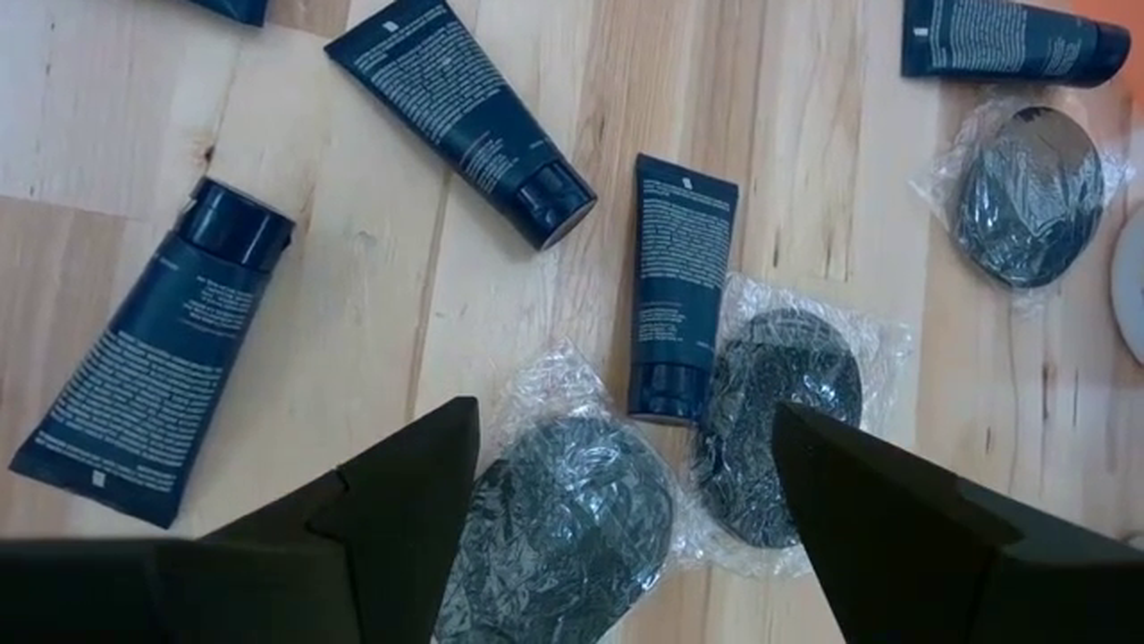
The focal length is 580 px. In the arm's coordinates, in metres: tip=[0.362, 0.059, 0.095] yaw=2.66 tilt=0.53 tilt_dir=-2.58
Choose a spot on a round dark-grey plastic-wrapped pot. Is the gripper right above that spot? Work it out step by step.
Round dark-grey plastic-wrapped pot: at (558, 519)
Spot straight below the gripper: (520, 403)
Error right in the picture ≈ 0.012 m
Error up in the picture ≈ -0.040 m
Picture right, in the arm's axes = (cos(yaw), sin(yaw)) = (cos(2.66), sin(2.66)) = (-0.886, 0.463)
Picture up, in the arm's axes = (-sin(yaw), cos(yaw)) = (-0.463, -0.886)
Move = error right * picture right + error up * picture up = 0.012 * (-0.886, 0.463) + (-0.040) * (-0.463, -0.886) = (0.008, 0.041) m
Goal = tip + move = (0.362, 0.059) + (0.008, 0.041) = (0.370, 0.100) m
Length of the move = sqrt(0.008^2 + 0.041^2) = 0.042 m
Lined up (within 0.02 m)? 0.042 >= 0.02, so no
